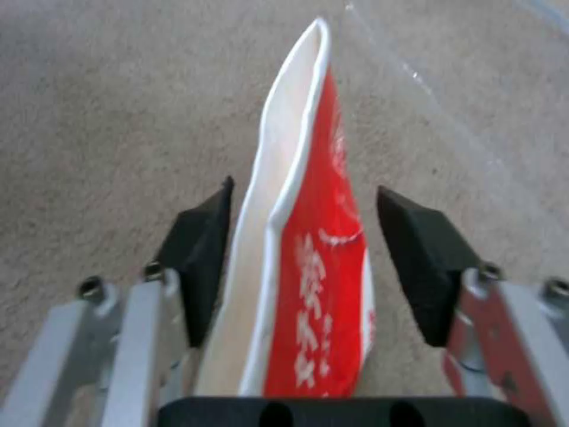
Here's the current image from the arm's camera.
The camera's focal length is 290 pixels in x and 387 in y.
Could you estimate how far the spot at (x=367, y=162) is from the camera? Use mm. It's roughly 221 mm from the lens.
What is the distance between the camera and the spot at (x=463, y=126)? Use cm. Close to 25.3 cm.
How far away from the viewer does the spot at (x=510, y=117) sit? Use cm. 26.8 cm or so.
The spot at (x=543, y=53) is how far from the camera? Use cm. The depth is 35.6 cm.
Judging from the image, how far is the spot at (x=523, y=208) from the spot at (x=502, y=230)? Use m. Best guess: 0.028 m.
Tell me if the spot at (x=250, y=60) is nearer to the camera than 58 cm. Yep.
